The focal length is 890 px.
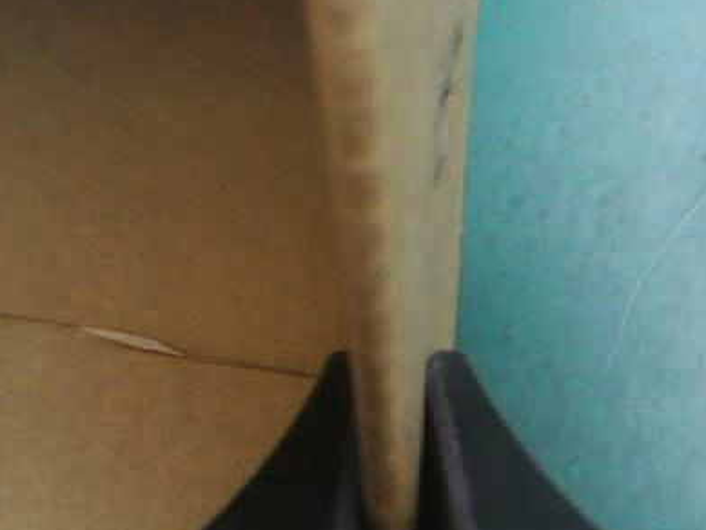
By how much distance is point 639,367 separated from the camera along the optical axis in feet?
0.750

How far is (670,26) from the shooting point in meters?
0.255

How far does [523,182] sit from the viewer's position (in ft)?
0.829

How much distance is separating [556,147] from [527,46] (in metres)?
0.036

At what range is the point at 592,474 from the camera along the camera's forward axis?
225mm

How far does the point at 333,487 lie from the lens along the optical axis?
0.087 metres

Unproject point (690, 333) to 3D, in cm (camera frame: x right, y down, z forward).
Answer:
(8.6, 1.7, 22.8)

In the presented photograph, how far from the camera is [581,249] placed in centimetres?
24.2

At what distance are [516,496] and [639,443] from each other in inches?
5.91

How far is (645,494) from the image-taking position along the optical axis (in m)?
0.220

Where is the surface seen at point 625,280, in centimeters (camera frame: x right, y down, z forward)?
(7.2, 0.4, 23.6)

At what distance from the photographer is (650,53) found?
254 mm

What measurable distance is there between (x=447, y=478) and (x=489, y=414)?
0.047 feet

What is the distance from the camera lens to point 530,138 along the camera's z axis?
0.841ft

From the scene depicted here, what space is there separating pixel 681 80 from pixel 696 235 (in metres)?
0.047

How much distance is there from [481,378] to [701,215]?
0.073m

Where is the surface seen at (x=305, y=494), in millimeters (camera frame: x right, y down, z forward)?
(-4, 21, 86)

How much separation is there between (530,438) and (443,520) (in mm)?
152
